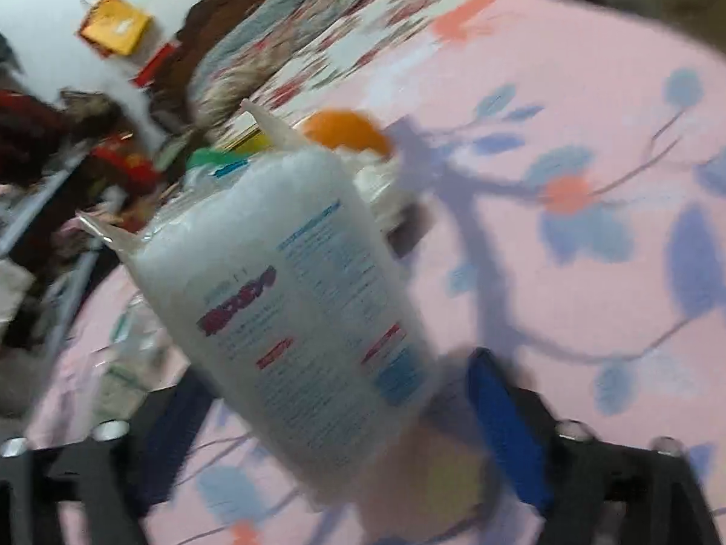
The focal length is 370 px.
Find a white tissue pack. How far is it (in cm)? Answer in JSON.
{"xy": [305, 310], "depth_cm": 8.6}
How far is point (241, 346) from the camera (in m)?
0.079
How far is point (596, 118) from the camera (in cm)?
15.3
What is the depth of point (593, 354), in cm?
10.3
